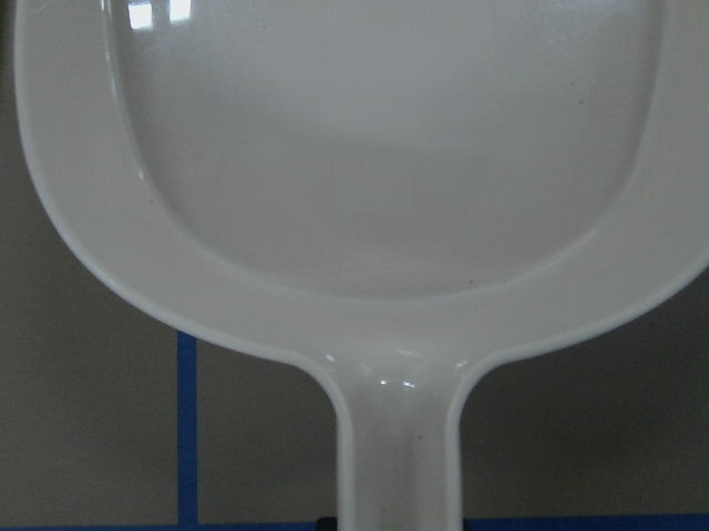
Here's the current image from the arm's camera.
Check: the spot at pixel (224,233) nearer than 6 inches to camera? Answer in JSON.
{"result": false}
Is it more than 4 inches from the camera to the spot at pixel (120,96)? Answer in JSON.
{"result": true}
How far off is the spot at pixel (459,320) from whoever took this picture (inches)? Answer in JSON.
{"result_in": 6.5}
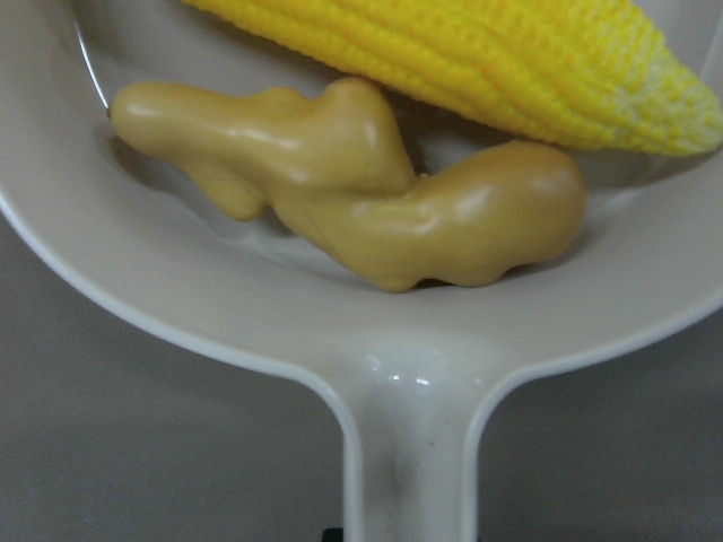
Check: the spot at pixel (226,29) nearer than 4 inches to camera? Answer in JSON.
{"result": false}
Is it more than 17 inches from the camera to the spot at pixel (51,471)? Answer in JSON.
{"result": false}
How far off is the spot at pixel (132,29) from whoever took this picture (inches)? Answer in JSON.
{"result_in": 6.3}
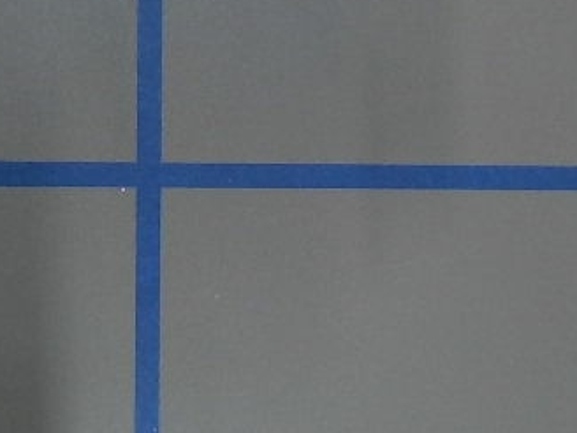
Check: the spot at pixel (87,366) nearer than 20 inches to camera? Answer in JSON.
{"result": true}
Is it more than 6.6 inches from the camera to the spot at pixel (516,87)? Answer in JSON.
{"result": true}
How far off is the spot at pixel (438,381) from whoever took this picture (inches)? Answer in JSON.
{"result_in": 13.2}
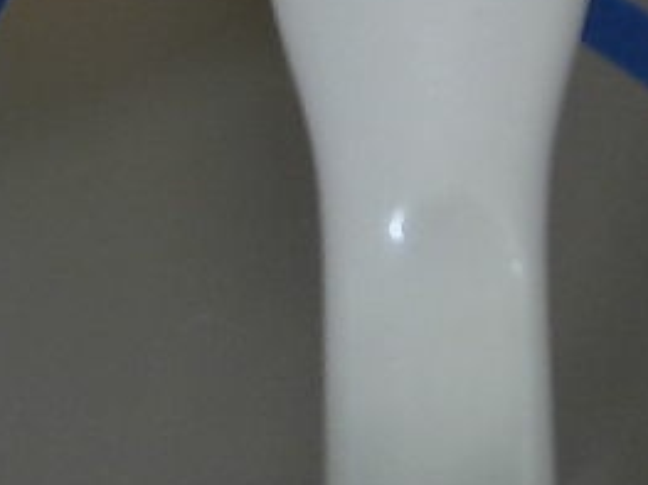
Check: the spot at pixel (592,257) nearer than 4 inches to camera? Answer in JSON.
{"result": false}
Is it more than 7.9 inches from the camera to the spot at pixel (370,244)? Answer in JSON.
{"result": false}
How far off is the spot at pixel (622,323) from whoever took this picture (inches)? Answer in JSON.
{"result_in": 7.5}
